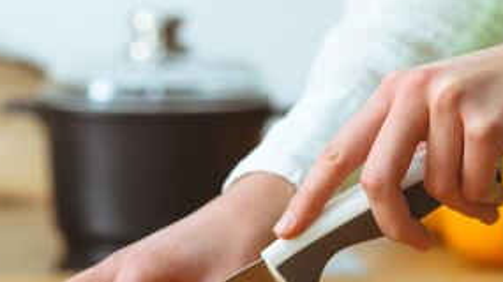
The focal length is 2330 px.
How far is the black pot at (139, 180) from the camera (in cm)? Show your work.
Edge pixels: (8, 107), (273, 109)
Physical size ≈ 20.4 cm
Apparent size = √((273 − 8)² + (109 − 107)²) = 265 px
Distance from the camera = focal length × physical size / apparent size = 2330 × 20.4 / 265 = 179.4 cm
